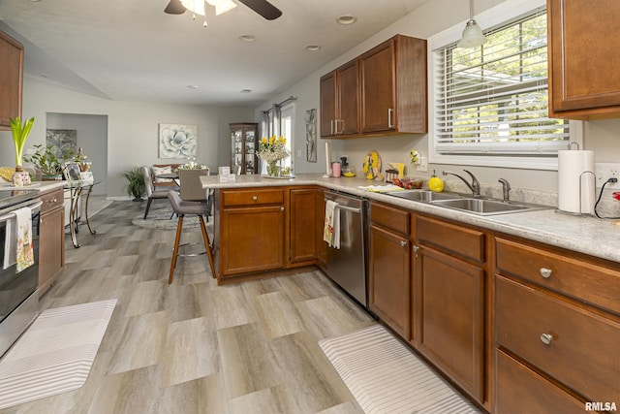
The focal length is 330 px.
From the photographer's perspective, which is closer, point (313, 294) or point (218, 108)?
point (313, 294)

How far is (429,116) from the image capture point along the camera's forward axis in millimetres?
2697

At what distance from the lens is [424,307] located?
1773mm

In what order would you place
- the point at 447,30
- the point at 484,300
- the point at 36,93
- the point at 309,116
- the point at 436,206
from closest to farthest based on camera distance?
the point at 484,300
the point at 436,206
the point at 447,30
the point at 309,116
the point at 36,93

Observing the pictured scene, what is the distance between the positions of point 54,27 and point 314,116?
312cm

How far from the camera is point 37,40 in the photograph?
3.70 metres

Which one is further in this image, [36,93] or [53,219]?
[36,93]

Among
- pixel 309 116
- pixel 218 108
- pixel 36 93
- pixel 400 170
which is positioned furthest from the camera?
pixel 218 108

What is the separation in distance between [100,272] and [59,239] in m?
0.53

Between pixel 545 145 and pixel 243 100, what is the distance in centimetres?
700

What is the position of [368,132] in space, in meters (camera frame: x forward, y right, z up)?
(2.93, 0.52, 0.66)

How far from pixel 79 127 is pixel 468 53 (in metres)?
10.2

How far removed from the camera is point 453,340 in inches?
61.6

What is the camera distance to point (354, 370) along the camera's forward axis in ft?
5.90

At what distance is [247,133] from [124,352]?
6.95m

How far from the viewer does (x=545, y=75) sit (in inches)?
72.2

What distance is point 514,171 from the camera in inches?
79.4

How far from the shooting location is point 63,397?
1.57 m

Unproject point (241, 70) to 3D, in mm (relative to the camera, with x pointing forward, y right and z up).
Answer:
(5000, -1037, 2075)

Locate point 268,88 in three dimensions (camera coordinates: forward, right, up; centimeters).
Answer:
(628, -79, 225)

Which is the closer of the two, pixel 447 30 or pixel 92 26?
pixel 447 30

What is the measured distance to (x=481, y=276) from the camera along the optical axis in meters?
1.40

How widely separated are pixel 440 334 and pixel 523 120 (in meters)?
1.37
